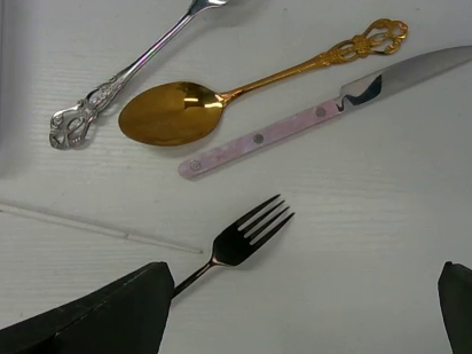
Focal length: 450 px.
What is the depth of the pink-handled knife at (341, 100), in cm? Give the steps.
Physical size ≈ 22.4 cm
Edges: (179, 169), (471, 46)
Apparent size = √((471 - 179)² + (169 - 46)²) = 317 px
Depth = focal length · physical size / apparent size = 450 · 22.4 / 317 = 31.8 cm
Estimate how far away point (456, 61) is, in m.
0.32
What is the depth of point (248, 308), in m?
0.31
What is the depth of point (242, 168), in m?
0.31
